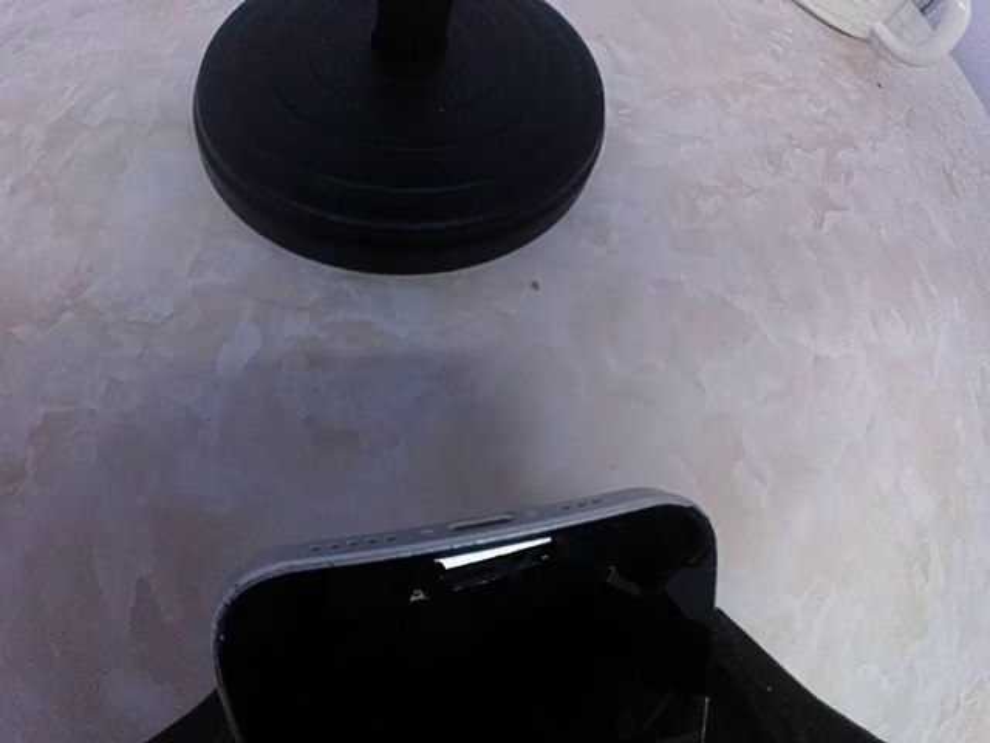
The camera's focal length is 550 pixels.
how far in front of the tool tip is the black round-based pole located at <387, 135>, along the approach 0.063m
Estimate depth: the phone. 0.064m
What's the planar correction from the current tool axis to the black round-based pole located at <387, 135>? 0.025m to the left, 0.085m up
how far left right up down to get on the phone 0.006m to the right, 0.031m up
